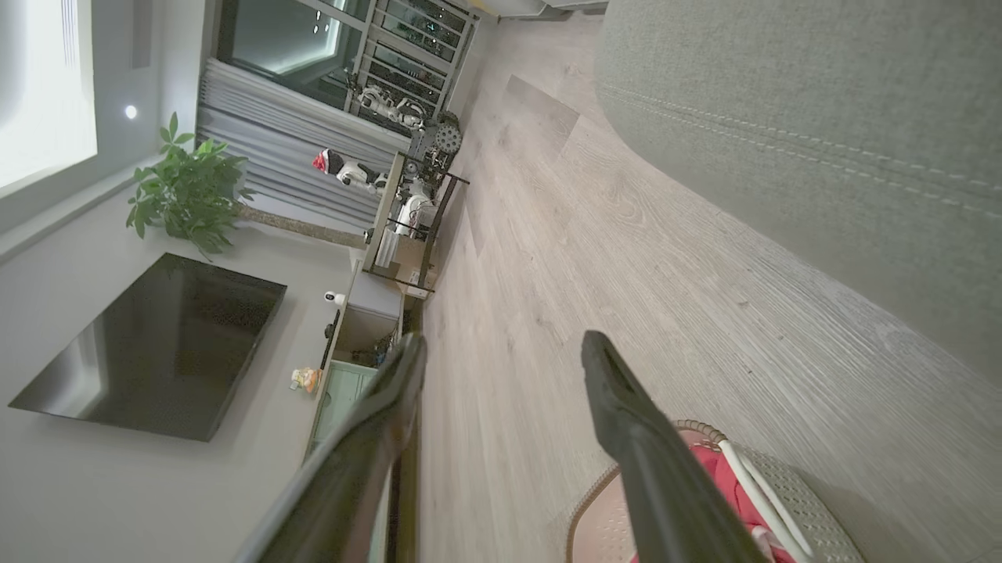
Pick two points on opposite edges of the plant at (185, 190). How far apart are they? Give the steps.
True span: about 87.5 cm
Endpoints: (144, 166), (235, 220)
Span in the image = sqrt((235 - 144)^2 + (220 - 166)^2) = 106 px
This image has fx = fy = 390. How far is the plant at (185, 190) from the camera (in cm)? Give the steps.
Distance = focal length * true span / span in the image = 390 * 87.5 / 106 = 321.9 cm
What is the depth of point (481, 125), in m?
2.663
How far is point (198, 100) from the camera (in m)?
3.372
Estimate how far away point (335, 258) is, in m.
3.288
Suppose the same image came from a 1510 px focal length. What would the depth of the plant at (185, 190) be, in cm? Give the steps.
Distance = focal length * true span / span in the image = 1510 * 87.5 / 106 = 1246.5 cm
